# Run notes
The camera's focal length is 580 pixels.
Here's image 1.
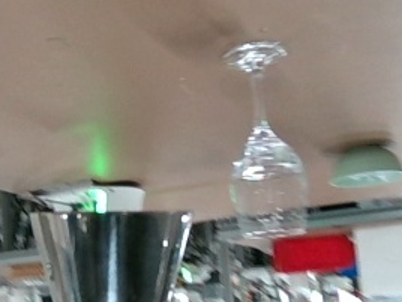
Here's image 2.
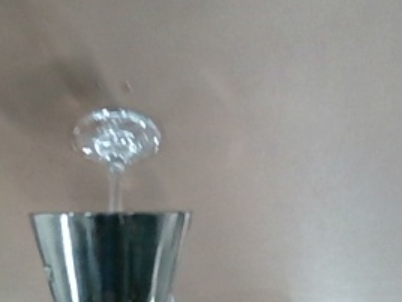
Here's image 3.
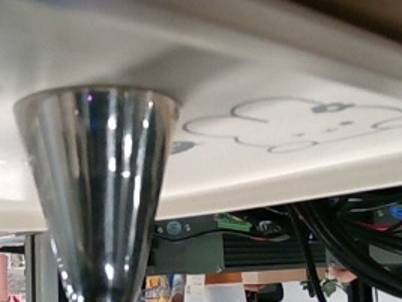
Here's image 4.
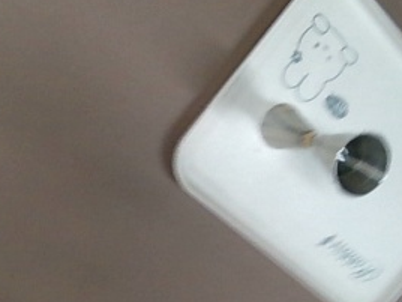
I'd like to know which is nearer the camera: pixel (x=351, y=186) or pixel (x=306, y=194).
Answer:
pixel (x=351, y=186)
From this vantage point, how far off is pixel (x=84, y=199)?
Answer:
47.3 centimeters
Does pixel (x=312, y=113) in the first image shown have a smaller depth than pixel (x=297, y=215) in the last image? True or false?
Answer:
false
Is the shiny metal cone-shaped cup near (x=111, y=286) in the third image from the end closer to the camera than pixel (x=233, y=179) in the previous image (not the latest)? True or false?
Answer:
true
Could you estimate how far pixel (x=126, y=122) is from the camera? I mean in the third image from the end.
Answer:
43.6 centimeters
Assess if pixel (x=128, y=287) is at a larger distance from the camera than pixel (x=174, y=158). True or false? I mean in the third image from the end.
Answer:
false
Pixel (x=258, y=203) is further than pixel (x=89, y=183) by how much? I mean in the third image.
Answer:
13.8 centimeters
